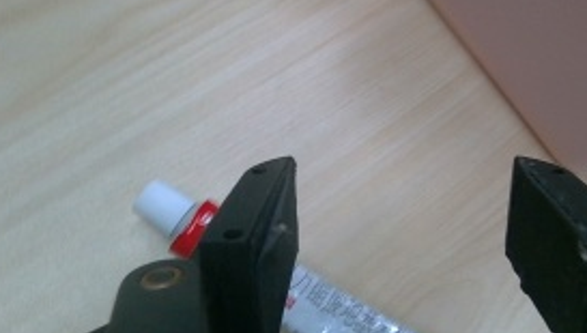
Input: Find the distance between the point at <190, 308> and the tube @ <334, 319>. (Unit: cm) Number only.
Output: 10.5
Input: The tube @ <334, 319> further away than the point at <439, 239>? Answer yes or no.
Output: no
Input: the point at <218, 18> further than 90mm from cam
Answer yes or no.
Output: yes
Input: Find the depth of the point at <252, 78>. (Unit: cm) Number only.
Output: 19.5
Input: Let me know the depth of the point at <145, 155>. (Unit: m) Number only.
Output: 0.182
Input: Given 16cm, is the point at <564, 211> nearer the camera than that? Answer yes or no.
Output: yes
